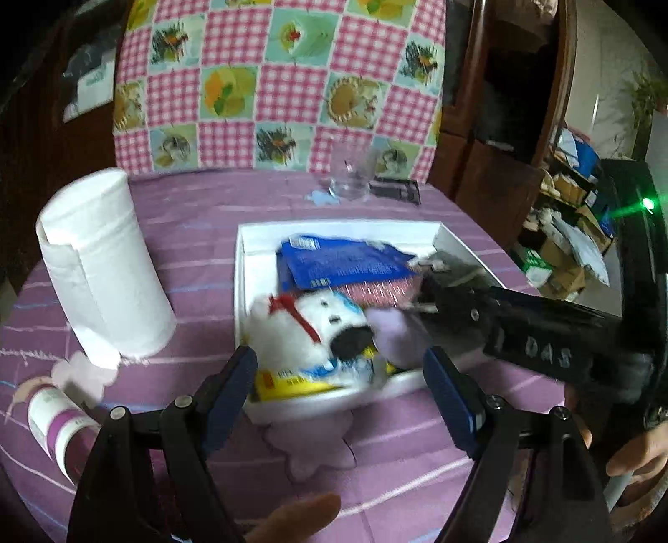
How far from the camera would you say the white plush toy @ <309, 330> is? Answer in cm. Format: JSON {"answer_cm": 14.8}
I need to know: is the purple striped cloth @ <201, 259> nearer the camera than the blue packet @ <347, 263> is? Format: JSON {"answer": false}
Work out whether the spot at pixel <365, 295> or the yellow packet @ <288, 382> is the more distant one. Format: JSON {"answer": "spot at pixel <365, 295>"}
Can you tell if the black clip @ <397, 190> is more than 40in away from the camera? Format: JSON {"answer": false}
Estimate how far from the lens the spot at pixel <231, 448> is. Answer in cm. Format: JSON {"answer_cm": 13.2}
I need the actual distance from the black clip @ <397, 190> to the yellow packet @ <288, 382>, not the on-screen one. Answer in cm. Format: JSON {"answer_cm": 42.0}
